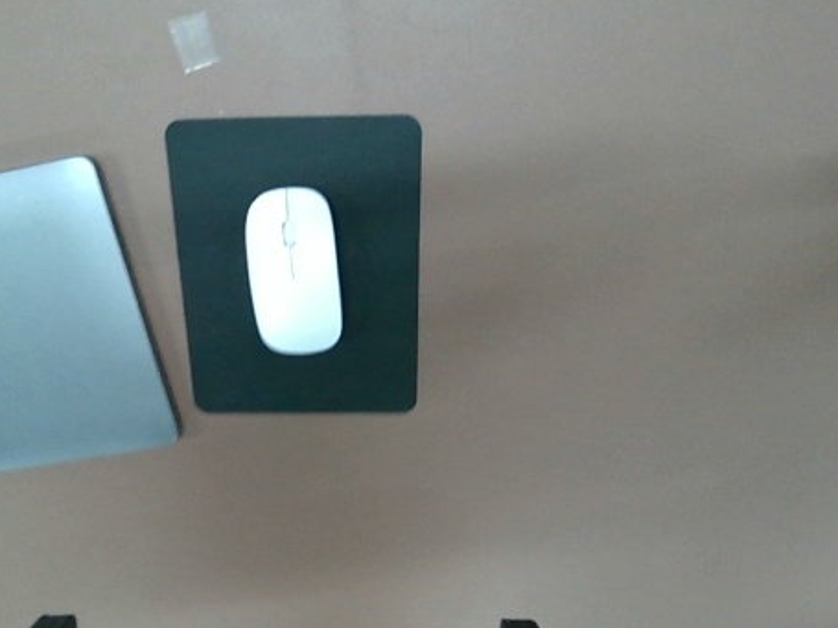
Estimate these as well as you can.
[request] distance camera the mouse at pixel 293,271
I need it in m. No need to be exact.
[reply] 0.47
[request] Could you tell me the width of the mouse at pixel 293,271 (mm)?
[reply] 58
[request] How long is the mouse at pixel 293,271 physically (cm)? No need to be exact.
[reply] 11
